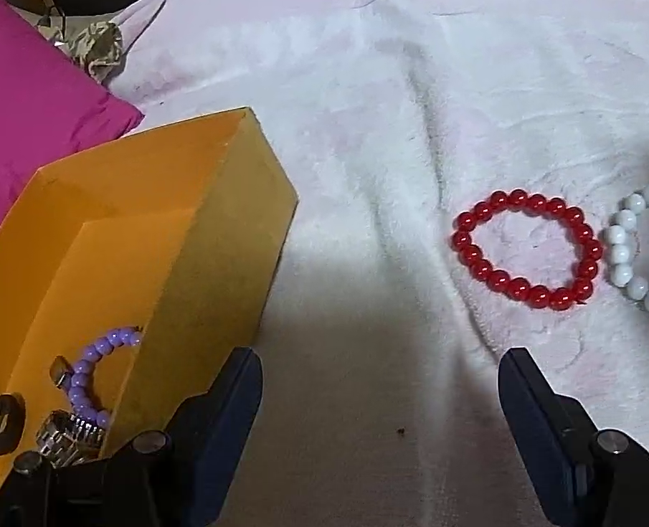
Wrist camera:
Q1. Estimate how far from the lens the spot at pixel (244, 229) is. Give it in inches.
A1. 7

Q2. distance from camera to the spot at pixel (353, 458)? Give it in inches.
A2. 6

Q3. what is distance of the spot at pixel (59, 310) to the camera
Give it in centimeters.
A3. 26

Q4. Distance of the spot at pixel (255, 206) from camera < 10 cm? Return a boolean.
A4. false

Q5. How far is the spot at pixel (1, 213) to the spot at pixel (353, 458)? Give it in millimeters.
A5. 420

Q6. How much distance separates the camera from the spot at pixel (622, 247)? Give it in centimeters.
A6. 15

